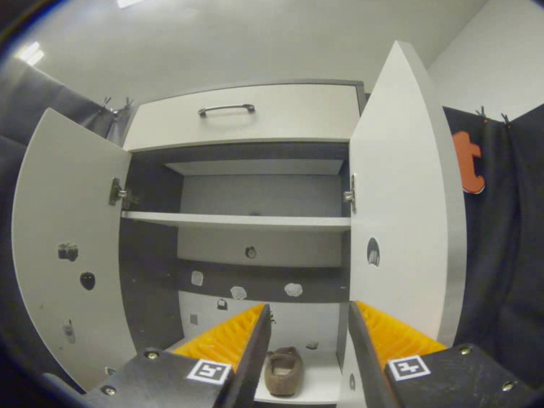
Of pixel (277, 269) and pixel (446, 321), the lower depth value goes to pixel (446, 321).
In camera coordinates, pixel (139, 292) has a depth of 0.464 meters.
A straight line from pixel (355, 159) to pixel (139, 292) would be 0.577 meters long.
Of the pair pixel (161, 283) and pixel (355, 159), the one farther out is pixel (161, 283).
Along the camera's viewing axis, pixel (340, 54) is 1.312 meters out.
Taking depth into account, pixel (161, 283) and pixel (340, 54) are 1.858 meters apart.
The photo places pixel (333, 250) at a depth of 0.605 meters.
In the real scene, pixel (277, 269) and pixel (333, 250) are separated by 0.168 meters, point to point.
